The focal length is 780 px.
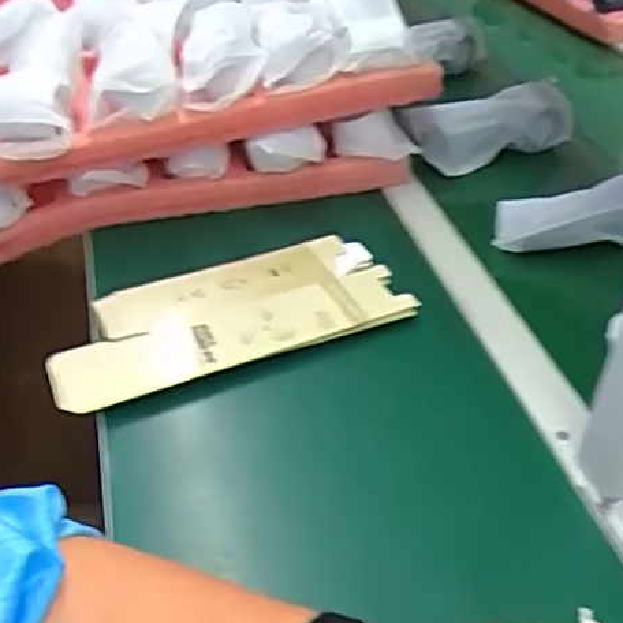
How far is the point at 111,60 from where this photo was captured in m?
0.759

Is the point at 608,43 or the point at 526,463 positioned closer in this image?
the point at 526,463

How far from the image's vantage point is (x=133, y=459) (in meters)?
0.571

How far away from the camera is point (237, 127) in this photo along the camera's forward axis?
2.332 feet

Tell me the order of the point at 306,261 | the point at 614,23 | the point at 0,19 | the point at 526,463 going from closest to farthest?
the point at 526,463
the point at 306,261
the point at 0,19
the point at 614,23

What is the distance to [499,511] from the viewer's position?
58.3cm

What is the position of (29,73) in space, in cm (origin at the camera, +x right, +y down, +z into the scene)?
(-25.2, -21.3, 69.8)

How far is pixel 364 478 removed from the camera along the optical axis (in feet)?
1.968

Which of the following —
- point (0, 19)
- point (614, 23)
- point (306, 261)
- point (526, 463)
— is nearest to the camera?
point (526, 463)

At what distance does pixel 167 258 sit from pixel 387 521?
328 mm

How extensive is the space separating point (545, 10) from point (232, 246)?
2.429 feet

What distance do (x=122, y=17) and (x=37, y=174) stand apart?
21.6 cm

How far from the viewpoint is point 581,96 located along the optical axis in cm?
121.4

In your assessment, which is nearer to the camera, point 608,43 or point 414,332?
point 414,332

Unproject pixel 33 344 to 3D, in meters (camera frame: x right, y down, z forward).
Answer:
(-0.447, 0.054, 1.251)

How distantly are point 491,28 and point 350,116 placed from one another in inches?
26.55

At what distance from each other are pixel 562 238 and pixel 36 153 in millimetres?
469

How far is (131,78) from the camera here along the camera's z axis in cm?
65.8

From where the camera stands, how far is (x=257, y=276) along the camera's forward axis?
65.7 centimetres

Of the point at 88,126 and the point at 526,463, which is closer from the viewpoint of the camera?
the point at 526,463

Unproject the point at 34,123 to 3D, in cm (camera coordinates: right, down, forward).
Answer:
(-23.0, -15.6, 64.8)

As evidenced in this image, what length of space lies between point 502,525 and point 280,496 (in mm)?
168

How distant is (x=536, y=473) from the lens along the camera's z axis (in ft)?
1.879
